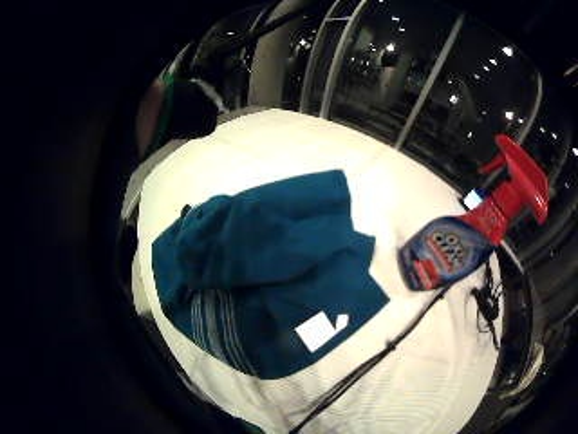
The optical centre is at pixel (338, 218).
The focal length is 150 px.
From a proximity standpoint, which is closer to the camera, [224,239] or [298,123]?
[224,239]

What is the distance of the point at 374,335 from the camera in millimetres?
159

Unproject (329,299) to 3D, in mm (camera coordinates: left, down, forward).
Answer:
(12, 105, 175)

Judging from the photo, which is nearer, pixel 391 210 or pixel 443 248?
pixel 443 248

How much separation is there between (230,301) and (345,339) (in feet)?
0.518

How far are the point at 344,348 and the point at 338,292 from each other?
0.263ft

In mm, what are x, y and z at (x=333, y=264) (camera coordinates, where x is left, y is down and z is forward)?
(8, 64, 199)

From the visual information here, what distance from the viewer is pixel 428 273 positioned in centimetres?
17.1

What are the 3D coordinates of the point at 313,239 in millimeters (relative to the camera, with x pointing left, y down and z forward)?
(37, 30, 213)

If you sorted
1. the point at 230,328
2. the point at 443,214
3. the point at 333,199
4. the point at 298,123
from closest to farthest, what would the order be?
the point at 230,328 < the point at 333,199 < the point at 443,214 < the point at 298,123

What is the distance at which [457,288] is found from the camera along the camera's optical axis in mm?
223

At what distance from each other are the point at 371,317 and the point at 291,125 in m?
0.652

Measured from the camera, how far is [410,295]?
204 mm

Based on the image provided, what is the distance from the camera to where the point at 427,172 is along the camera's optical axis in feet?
1.615

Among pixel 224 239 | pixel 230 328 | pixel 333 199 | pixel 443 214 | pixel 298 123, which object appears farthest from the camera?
pixel 298 123

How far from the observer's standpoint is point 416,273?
19.4 centimetres

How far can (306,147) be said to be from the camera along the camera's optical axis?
39.7 centimetres

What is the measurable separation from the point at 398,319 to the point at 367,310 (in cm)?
5.5

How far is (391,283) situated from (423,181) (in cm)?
37.5

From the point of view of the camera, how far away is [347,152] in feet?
1.391

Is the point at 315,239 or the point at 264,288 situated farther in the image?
the point at 315,239

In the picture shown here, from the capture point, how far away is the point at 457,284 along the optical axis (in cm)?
22.9

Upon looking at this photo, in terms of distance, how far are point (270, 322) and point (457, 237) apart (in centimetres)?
24.2
